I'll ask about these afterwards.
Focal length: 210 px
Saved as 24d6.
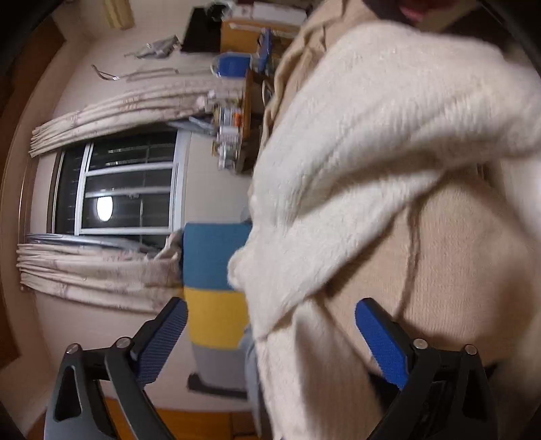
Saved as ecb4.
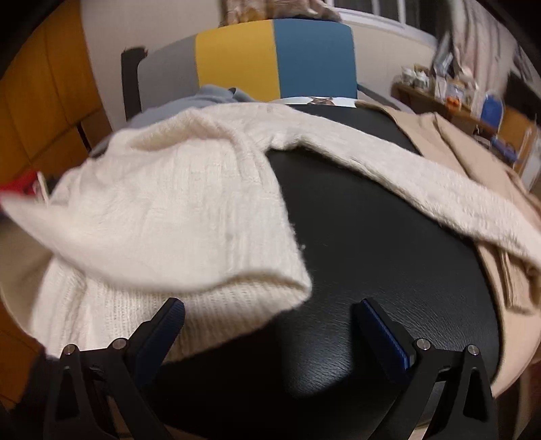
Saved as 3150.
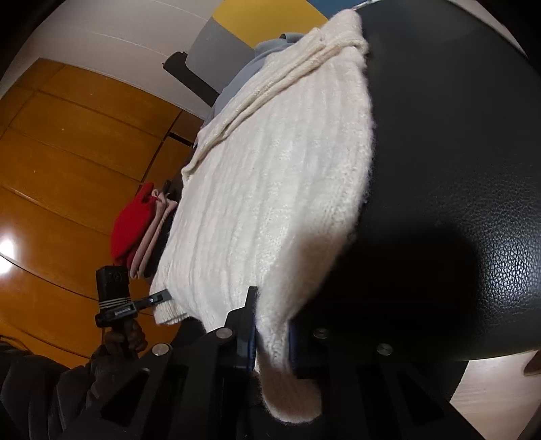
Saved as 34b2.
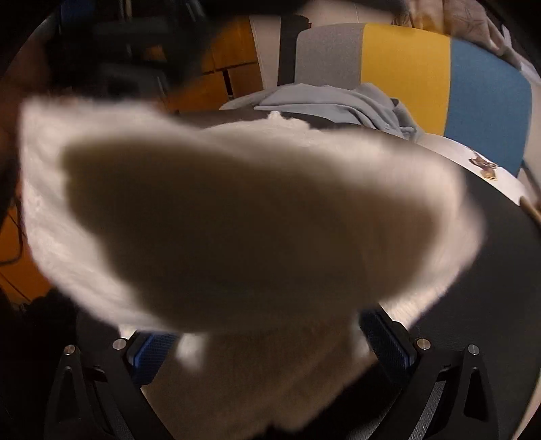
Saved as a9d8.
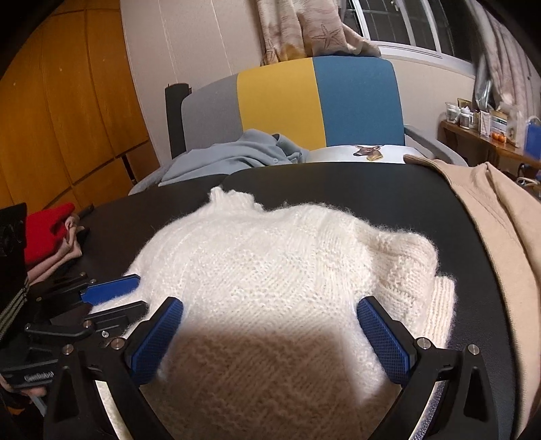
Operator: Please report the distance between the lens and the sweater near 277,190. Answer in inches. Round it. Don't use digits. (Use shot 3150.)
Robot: Six inches.
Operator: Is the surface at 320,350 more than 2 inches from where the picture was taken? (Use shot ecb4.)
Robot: Yes.
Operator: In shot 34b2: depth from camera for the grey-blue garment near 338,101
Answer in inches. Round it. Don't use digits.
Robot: Twenty-five inches.
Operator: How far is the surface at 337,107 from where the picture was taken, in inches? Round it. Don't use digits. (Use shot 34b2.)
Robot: Twenty-five inches.
